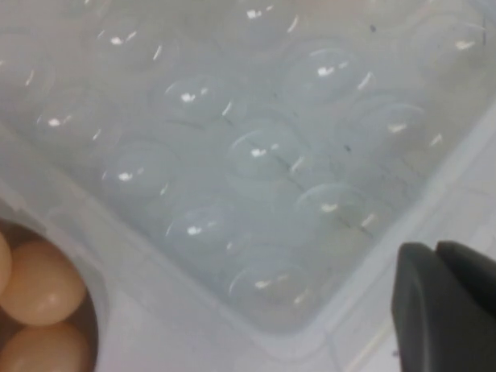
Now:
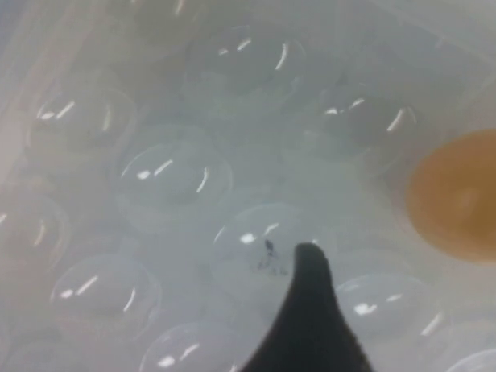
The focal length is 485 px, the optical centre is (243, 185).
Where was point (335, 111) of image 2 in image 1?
out of view
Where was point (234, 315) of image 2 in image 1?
[162, 34]
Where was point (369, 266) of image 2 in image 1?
[261, 5]
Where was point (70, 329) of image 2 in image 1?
[31, 38]
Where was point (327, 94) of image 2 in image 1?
out of view
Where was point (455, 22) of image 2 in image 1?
out of view
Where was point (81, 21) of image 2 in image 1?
out of view
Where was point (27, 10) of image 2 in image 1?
out of view
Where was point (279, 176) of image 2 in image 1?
out of view
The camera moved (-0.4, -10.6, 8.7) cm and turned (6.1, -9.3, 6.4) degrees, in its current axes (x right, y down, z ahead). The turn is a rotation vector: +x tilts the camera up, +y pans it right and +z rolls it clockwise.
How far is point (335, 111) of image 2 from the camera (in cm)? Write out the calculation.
Match in image 1: out of view, so can't triangulate
Estimated depth ≈ 19.6 cm
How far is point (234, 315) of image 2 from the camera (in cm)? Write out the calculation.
Match in image 1: (162, 34)
Lens distortion: small
Without the rotation = (162, 34) rotated by (-6.1, 9.3, -6.4) degrees = (230, 96)
Parallax in y = 96 − 315 = -219 px
Pixels from centre = 96 − 185 = -89 px
Depth = (focal length × move down − pixels from centre × move ahead) ÷ parallax = (485 × (-10.6) − (-89) × 8.7) ÷ (-219) = (-5141 − (-774.3)) ÷ (-219) = -4366.7 ÷ (-219) = 19.9 cm
